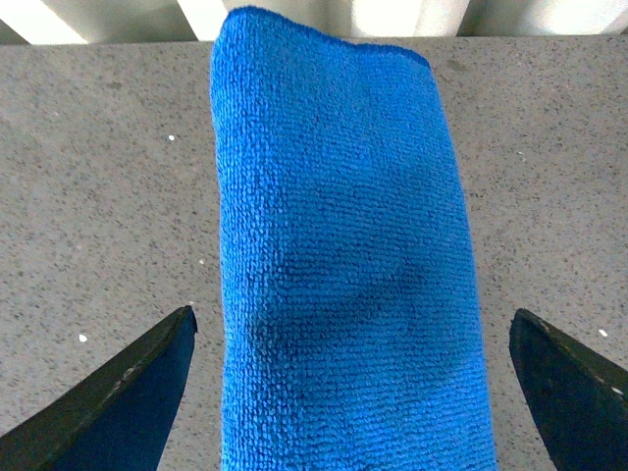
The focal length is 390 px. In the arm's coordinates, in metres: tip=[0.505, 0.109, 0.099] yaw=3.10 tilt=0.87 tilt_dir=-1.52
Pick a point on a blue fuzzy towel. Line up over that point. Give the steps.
Blue fuzzy towel: at (339, 255)
Where the gripper would land: (348, 334)
Offset right in the picture ≈ -0.003 m
Offset up in the picture ≈ 0.025 m
Picture right, in the arm's axes = (cos(yaw), sin(yaw)) = (cos(3.10), sin(3.10)) = (-0.999, 0.042)
Picture up, in the arm's axes = (-sin(yaw), cos(yaw)) = (-0.042, -0.999)
Move = offset right × picture right + offset up × picture up = -0.003 × (-0.999, 0.042) + 0.025 × (-0.042, -0.999) = (0.002, -0.025) m
New position = tip + move = (0.505, 0.109) + (0.002, -0.025) = (0.507, 0.084) m
Length of the move = √(0.002² + (-0.025)²) = 0.025 m
Lined up to begin with (within 0.02 m)? 0.025 ≥ 0.02, so no
